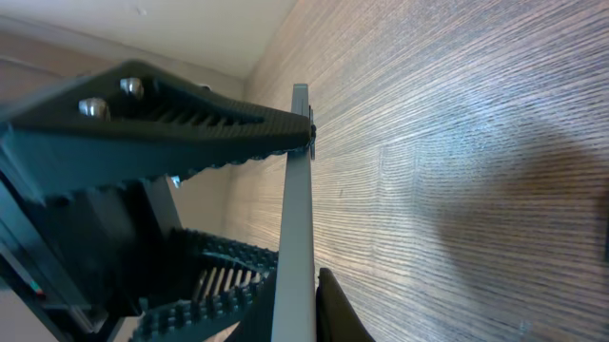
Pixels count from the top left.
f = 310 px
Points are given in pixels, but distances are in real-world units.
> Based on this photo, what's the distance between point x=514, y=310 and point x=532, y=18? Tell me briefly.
13.2 cm or so.
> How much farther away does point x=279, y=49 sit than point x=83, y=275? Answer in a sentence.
It's 46.3 cm deeper.
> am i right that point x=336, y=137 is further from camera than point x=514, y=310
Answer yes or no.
yes
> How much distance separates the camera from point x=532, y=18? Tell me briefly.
14.2 cm from the camera.
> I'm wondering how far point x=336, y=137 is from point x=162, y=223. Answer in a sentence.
I'd say 19.1 cm.
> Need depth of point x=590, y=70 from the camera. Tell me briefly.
Roughly 11.9 cm.
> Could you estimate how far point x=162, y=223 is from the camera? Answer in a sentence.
Its depth is about 15.0 cm.
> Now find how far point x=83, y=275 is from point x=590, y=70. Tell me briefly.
Around 19.9 cm.
